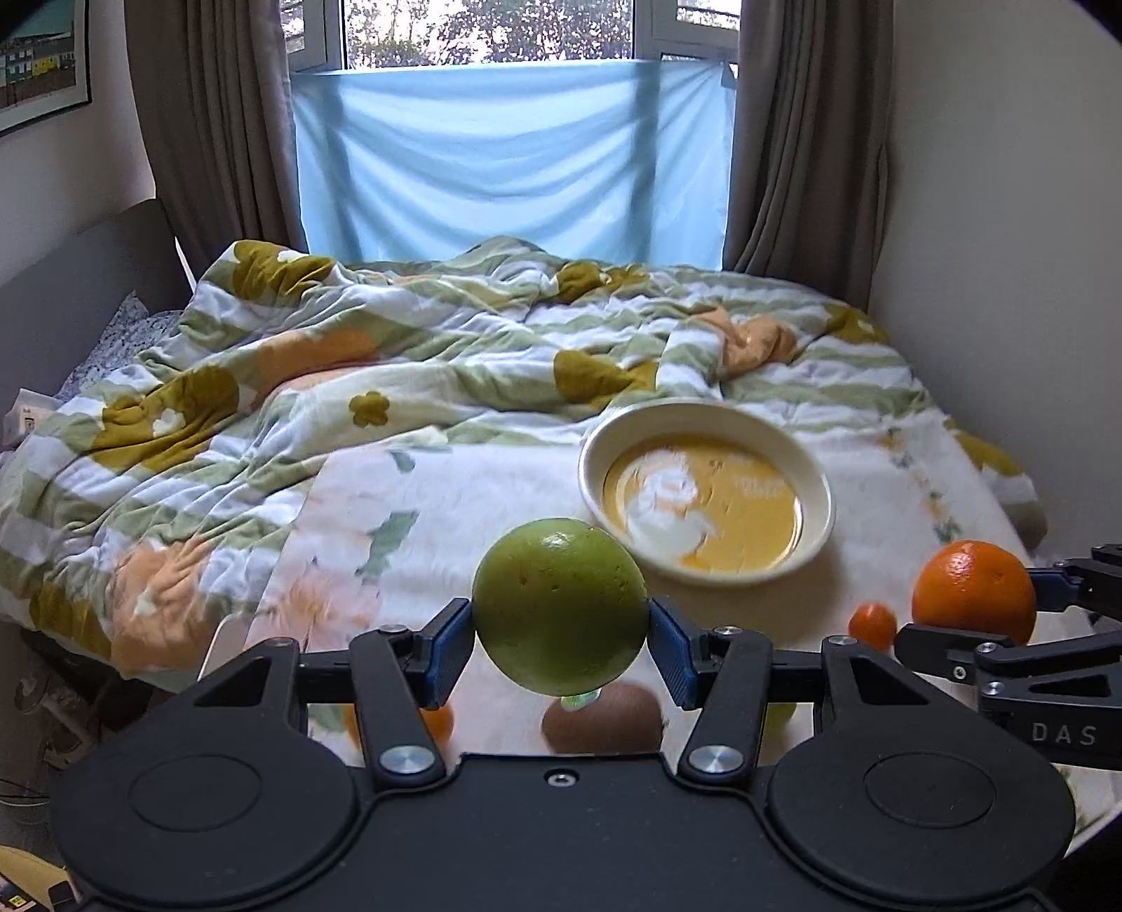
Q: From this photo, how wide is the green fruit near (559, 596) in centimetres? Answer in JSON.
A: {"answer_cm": 4.5}
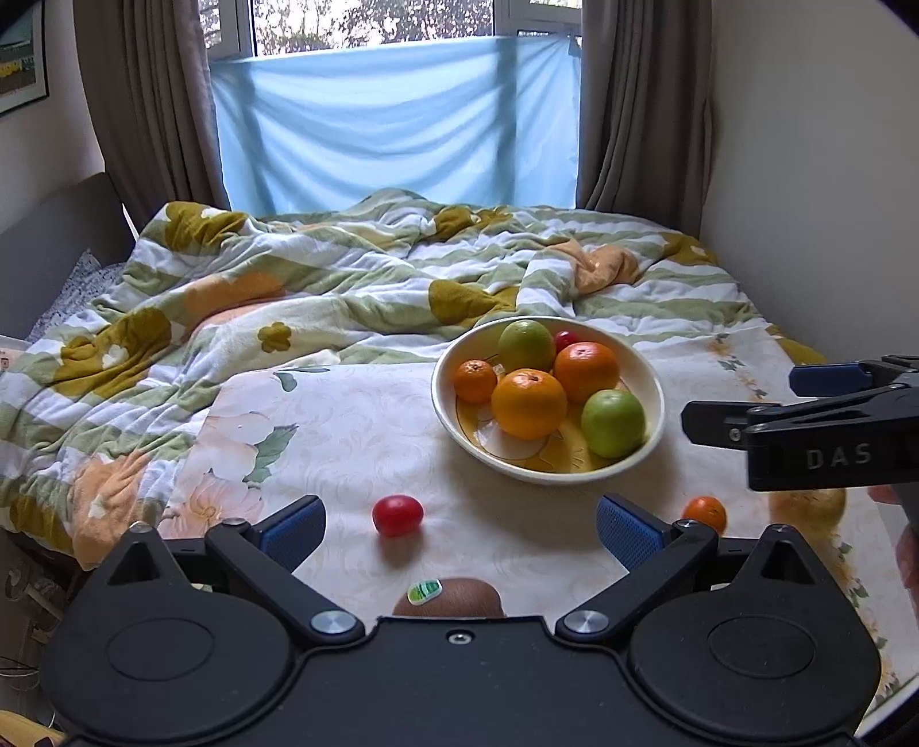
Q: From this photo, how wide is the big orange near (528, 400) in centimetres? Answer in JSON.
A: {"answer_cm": 5.7}
